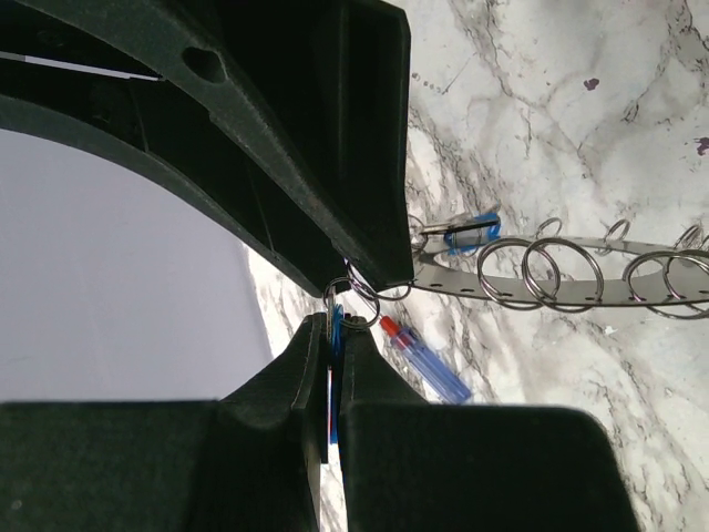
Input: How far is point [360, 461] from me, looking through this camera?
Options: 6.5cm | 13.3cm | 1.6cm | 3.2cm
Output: 3.2cm
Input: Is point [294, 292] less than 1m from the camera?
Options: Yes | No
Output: Yes
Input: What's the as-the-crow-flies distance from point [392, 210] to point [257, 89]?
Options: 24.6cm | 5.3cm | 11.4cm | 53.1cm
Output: 5.3cm
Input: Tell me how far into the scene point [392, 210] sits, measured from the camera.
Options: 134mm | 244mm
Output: 134mm
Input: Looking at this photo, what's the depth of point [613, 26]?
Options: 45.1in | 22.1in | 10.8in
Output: 10.8in
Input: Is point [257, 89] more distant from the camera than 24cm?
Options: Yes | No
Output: No
